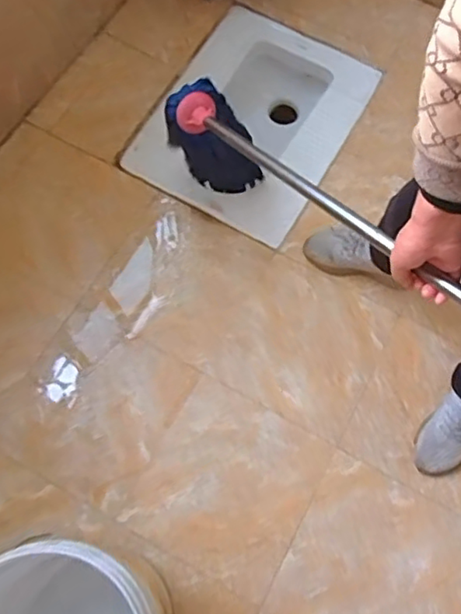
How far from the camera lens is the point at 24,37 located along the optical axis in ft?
4.29

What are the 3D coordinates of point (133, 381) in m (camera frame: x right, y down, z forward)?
(-0.180, 0.137, 1.242)

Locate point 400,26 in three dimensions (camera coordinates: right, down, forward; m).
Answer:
(0.411, -0.680, 1.348)

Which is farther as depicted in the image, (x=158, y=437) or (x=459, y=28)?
(x=158, y=437)

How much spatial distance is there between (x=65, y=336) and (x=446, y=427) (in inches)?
29.95

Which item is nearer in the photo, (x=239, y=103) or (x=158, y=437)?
(x=158, y=437)

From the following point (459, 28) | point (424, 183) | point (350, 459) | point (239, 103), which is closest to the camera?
point (459, 28)

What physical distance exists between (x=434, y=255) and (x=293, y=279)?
26.02 inches

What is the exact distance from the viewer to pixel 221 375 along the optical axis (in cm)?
121.4

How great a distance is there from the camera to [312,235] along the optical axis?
1272 mm

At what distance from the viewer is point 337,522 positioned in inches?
44.48

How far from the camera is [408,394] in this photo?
1178 mm

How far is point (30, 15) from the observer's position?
4.221 ft

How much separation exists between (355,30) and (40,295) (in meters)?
0.95

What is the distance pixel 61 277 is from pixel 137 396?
0.994 ft

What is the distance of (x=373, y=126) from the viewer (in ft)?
4.37

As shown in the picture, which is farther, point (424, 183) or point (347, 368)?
point (347, 368)

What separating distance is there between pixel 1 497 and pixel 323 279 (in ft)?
2.33

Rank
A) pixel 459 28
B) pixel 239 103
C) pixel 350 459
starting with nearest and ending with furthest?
pixel 459 28 < pixel 350 459 < pixel 239 103

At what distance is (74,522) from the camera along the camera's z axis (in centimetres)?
116.3

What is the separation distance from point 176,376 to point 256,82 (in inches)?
30.05

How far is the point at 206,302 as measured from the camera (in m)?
1.28

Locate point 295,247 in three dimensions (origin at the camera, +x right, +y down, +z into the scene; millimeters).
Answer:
(145, -131, 1284)
